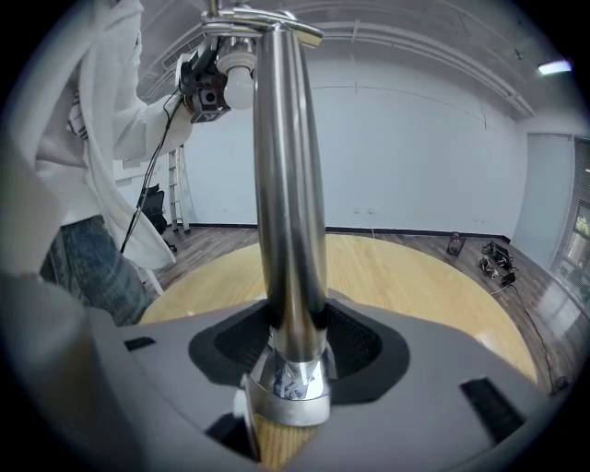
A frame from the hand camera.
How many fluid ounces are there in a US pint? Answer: There are 16 US fluid ounces in a US pint.
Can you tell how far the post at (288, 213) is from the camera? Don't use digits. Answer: Six centimetres
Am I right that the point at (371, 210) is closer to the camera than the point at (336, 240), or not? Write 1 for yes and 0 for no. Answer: 0
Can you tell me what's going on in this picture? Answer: A fisheye view shows a shiny metal column rising in front of a round wooden table, with a person in a white top holding a device on the left and a mostly empty room behind.
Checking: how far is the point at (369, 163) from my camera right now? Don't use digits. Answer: One hundred seventy-two centimetres
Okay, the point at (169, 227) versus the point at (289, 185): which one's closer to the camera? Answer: The point at (289, 185)
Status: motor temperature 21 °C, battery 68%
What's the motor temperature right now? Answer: The motor temperature is 21 °C.
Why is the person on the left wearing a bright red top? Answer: The person's top is actually white, not red.
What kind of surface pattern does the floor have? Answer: Wood-like planks
